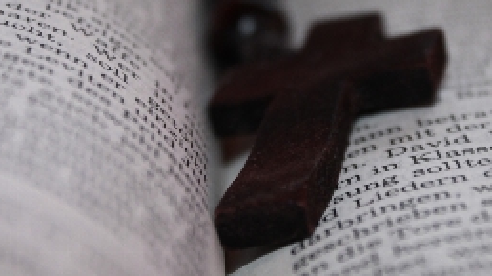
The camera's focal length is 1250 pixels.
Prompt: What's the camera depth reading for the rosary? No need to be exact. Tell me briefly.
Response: Around 17 cm.

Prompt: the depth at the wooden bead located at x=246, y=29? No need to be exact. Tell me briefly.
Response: Somewhere near 18 cm.

